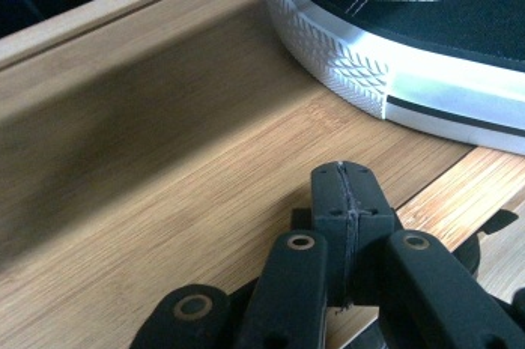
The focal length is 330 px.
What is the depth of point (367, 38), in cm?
11.5
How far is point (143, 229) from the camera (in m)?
0.117
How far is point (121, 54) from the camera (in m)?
0.169
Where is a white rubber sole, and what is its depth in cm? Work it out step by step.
Pixel: (471, 101)
Endpoints: (433, 133), (455, 59)
Size in pixels = sqrt((455 - 433)^2 + (133 - 59)^2) = 77 px
Real size: about 2.7 cm
Distance from the camera = focal length * real size / size in pixels = 330 * 2.7 / 77 = 11.6 cm
